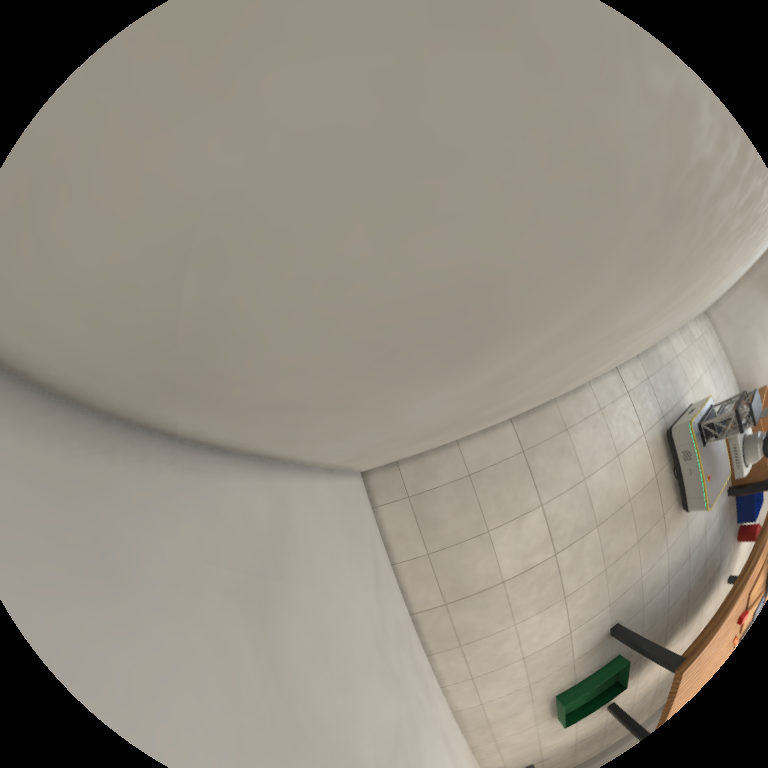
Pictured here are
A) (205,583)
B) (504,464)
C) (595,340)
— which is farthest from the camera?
(504,464)

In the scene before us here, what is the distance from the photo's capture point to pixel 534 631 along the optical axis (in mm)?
792

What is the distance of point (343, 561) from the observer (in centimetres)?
52.0

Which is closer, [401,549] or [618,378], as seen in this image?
[401,549]

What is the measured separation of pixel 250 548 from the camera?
0.247 metres

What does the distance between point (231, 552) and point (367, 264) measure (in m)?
0.300

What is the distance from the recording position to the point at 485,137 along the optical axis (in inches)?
2.30

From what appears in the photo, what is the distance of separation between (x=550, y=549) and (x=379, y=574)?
0.883m

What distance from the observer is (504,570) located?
3.150 feet

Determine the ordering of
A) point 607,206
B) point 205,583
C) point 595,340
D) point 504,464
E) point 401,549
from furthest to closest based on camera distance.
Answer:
point 504,464, point 401,549, point 595,340, point 205,583, point 607,206

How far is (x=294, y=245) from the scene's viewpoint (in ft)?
0.280

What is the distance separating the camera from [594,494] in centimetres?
101.8

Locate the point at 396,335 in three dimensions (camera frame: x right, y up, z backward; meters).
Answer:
(0.008, 0.032, -0.171)

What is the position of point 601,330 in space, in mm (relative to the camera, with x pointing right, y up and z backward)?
(359, 88, -328)

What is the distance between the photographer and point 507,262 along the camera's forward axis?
0.423ft

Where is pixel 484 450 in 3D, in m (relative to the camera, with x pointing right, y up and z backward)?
(0.480, -0.318, -1.179)

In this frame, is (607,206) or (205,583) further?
(205,583)

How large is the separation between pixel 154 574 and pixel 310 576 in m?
0.302

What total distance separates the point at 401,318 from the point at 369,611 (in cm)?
72.1

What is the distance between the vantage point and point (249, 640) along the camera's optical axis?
153 millimetres

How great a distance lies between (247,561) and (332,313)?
0.955 feet

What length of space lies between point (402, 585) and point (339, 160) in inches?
54.19

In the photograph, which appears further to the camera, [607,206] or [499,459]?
[499,459]
